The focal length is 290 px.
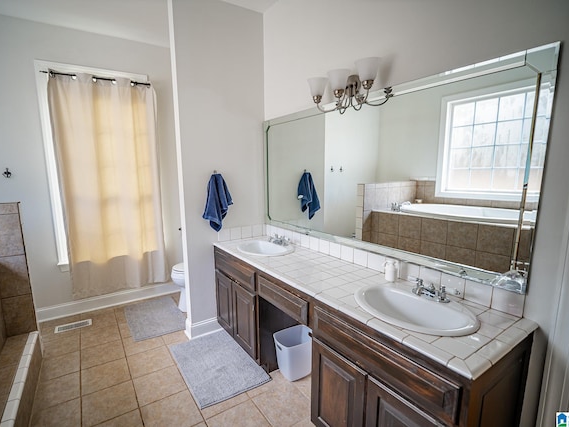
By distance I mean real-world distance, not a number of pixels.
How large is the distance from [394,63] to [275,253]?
1.47 m

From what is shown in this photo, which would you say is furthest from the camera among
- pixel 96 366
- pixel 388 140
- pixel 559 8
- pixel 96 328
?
pixel 96 328

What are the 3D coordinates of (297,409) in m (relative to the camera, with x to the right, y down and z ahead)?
(0.08, 1.25, 1.85)

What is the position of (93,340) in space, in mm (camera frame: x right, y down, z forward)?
(-1727, 1145, 2550)

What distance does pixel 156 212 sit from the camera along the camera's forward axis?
10.6ft

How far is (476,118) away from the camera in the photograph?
1370 mm

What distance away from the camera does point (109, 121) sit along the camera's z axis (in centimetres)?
289

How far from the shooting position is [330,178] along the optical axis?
83.2 inches

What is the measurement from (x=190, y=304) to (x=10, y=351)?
1251mm

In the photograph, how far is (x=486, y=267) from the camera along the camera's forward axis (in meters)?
1.35

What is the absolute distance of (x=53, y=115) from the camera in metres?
2.61

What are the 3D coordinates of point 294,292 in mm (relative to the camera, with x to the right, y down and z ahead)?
(55, 460, 1693)

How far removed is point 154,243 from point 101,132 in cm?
129

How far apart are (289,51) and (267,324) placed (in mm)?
2131

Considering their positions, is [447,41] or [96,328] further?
[96,328]

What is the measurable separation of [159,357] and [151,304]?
3.33ft

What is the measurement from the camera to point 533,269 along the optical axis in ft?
4.00

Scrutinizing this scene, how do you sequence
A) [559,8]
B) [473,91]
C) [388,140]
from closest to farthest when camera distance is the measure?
[559,8] → [473,91] → [388,140]

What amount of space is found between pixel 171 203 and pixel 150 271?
2.69ft

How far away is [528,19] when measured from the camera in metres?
1.16

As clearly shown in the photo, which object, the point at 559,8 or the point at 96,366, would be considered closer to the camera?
the point at 559,8

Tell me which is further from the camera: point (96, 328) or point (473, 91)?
point (96, 328)

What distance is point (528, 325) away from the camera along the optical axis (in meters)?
1.19
